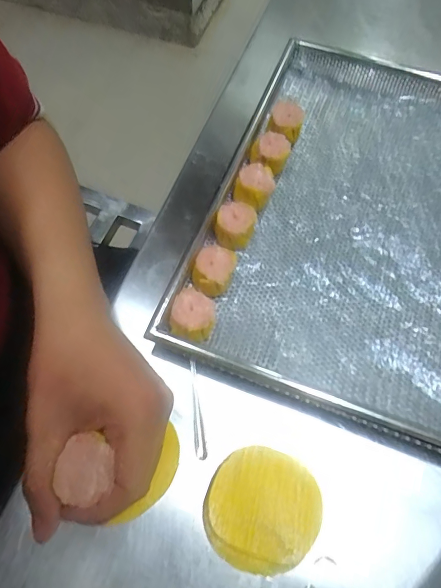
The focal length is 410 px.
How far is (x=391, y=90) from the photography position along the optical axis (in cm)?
49.3

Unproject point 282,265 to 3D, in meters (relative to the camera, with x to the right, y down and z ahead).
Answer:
(0.059, -0.027, 0.389)

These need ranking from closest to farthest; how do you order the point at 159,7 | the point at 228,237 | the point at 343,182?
1. the point at 228,237
2. the point at 343,182
3. the point at 159,7

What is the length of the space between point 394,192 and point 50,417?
14.98 inches

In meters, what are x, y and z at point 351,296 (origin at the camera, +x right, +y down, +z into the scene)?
(0.120, 0.002, 0.376)

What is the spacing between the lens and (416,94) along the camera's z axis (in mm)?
487

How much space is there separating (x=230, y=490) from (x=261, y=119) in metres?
0.374

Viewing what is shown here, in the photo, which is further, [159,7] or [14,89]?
[159,7]

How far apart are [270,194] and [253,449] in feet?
0.754

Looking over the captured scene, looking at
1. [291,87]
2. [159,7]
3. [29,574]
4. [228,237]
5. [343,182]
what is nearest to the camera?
[29,574]

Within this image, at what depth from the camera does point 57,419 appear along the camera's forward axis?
0.221 metres

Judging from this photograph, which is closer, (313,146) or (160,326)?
(160,326)

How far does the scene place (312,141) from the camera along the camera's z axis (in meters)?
0.456

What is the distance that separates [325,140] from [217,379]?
294 millimetres

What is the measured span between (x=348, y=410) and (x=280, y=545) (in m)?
0.105

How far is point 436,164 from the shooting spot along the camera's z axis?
43.7 centimetres

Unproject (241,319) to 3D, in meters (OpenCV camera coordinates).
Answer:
(0.019, 0.022, 0.358)

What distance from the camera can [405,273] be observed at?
0.386 metres

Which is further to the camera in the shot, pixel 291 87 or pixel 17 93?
pixel 291 87

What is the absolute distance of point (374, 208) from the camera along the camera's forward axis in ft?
1.372

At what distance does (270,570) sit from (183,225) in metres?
0.293

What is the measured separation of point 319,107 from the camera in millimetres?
478

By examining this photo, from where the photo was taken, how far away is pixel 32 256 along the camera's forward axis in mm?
283
